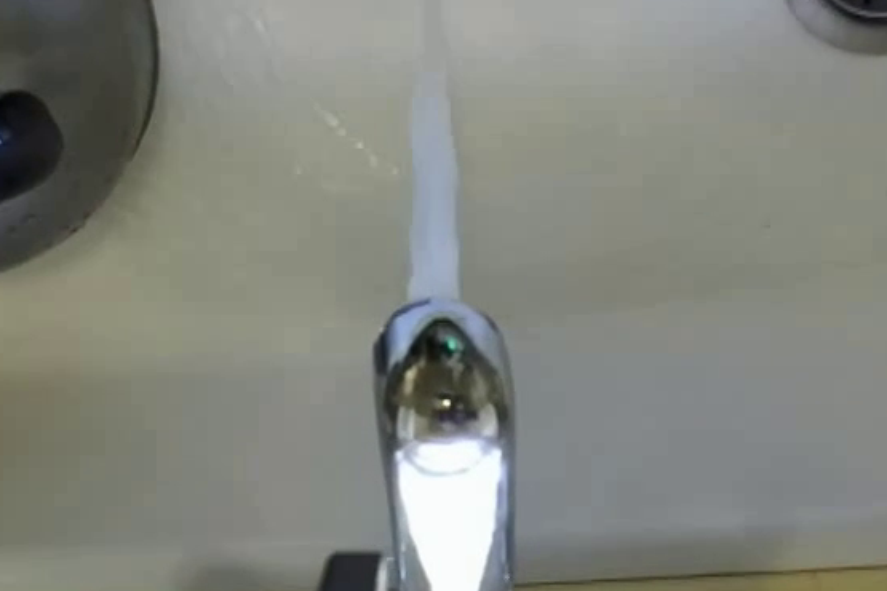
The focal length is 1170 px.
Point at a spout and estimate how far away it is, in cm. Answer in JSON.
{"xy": [438, 358], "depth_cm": 23.2}
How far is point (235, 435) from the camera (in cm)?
58.7
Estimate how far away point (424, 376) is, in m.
0.231
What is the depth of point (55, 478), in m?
0.567
